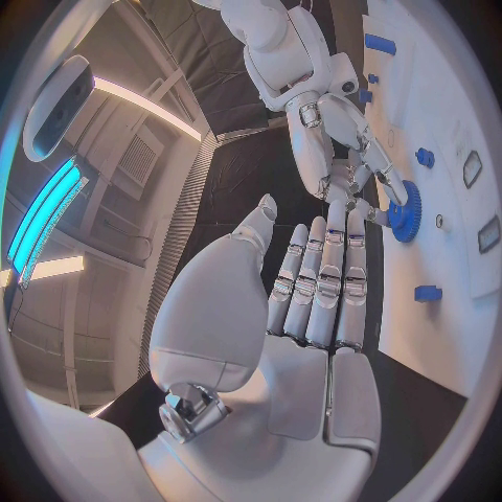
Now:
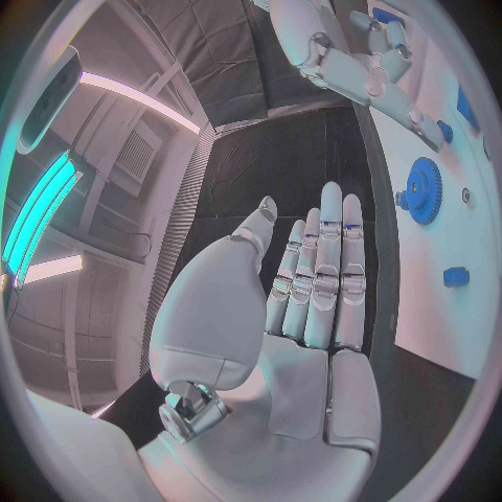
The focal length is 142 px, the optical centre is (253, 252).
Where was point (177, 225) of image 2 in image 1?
[178, 230]
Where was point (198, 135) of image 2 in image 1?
[199, 142]
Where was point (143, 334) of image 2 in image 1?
[142, 336]
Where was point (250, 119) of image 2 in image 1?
[251, 128]
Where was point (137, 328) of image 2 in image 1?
[136, 331]
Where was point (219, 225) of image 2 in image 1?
[219, 232]
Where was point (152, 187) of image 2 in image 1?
[153, 192]
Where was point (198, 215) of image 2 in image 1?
[198, 221]
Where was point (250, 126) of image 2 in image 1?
[251, 135]
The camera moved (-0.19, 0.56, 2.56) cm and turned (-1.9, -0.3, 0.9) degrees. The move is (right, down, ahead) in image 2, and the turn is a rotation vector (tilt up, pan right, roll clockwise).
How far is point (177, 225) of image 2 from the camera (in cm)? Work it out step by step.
Match in image 1: (178, 230)
Lens distortion: too large to triangulate
Depth ≈ 121.9 cm
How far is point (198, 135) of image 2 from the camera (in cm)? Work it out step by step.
Match in image 1: (199, 142)
Lens distortion: too large to triangulate
Depth ≈ 157.3 cm
